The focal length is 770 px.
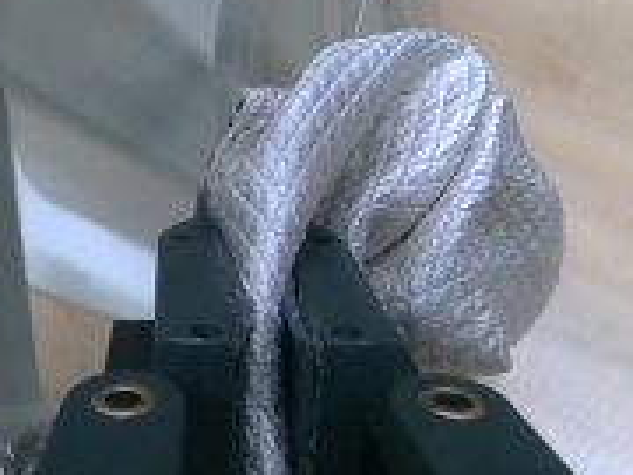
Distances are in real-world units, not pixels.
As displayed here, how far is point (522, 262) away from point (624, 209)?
3.69 inches

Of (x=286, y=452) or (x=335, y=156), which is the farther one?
(x=335, y=156)

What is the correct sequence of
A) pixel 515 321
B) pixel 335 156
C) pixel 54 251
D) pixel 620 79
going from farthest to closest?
pixel 620 79, pixel 54 251, pixel 515 321, pixel 335 156

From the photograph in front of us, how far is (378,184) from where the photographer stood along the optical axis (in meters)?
0.115

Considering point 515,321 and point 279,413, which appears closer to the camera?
point 279,413

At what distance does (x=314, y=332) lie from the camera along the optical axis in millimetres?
81

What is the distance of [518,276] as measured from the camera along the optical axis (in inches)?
5.09

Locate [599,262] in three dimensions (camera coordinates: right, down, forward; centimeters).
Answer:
(6.8, 0.6, 20.2)

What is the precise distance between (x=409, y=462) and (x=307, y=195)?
4.4cm

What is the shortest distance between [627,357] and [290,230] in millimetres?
120

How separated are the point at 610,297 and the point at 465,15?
0.102m

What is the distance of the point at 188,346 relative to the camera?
7.7 cm

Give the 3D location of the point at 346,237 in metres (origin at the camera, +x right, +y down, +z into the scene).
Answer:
(0.004, 0.000, 0.111)

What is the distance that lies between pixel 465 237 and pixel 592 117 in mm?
128

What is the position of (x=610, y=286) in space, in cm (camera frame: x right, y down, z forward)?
(6.9, 1.2, 19.8)

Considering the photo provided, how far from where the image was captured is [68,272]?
0.678 feet

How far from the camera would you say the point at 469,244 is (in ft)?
0.380

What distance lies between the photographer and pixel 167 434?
0.216ft

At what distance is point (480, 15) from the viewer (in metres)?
0.251

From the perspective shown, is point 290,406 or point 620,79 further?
point 620,79

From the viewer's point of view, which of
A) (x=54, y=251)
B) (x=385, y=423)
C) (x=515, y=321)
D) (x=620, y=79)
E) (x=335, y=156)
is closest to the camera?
(x=385, y=423)

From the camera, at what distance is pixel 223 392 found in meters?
0.078
